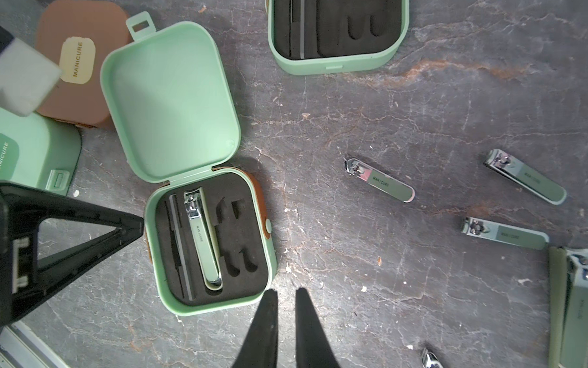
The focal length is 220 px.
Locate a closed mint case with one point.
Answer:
[22,151]

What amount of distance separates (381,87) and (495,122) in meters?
0.090

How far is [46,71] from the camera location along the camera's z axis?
11.4 centimetres

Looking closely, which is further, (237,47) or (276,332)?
(237,47)

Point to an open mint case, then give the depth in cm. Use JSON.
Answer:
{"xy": [213, 242], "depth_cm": 19.9}

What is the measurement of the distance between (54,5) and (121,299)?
280mm

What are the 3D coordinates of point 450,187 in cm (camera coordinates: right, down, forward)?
(12.4, 0.3, 18.0)

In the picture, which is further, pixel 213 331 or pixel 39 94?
pixel 213 331

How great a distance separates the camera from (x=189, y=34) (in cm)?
18.9

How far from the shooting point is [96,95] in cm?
19.9

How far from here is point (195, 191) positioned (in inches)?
7.81

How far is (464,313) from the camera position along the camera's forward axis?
176 millimetres

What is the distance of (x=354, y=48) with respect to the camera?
183mm

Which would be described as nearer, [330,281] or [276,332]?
[276,332]

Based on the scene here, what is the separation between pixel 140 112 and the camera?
0.203 m

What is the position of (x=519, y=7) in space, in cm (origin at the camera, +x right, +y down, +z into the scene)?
(17.6, -12.9, 17.6)

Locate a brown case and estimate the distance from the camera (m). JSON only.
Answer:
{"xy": [80, 62], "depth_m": 0.202}

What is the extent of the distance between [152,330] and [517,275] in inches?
12.53

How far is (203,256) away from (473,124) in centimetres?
24.9

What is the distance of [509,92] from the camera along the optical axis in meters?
0.176
